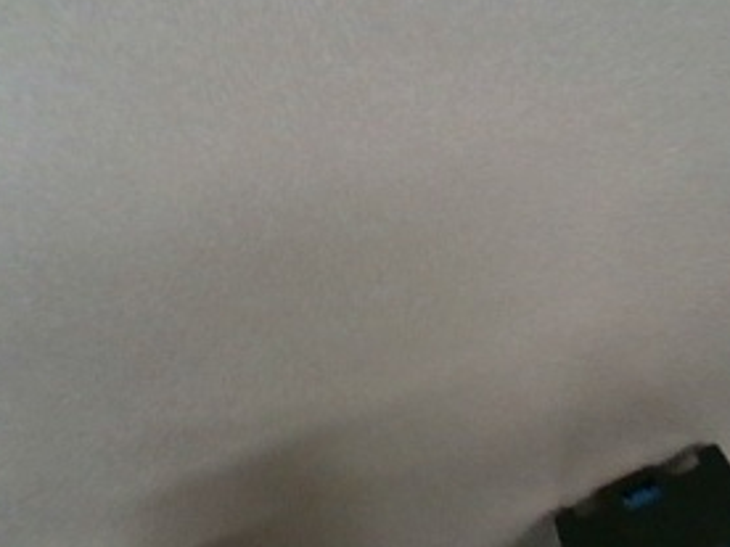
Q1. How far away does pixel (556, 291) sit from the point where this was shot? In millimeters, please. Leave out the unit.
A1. 159

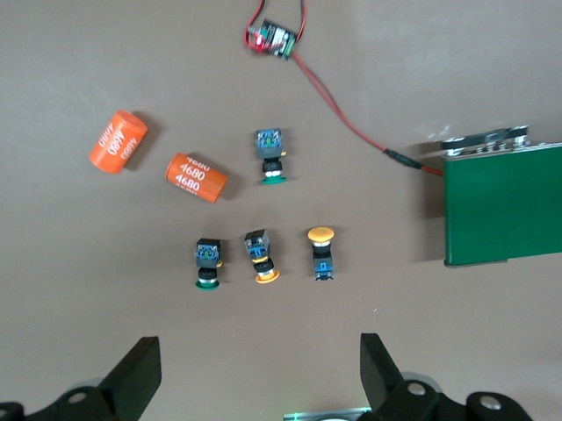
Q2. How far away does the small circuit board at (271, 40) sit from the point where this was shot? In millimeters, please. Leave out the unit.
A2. 455

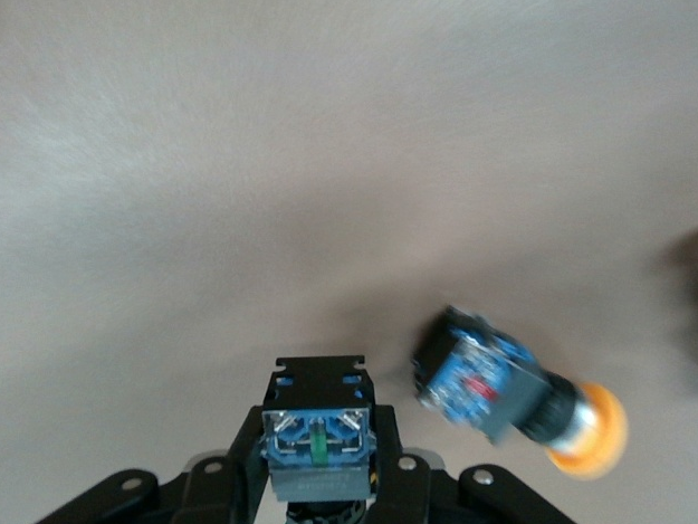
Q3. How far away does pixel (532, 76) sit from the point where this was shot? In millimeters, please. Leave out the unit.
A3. 151

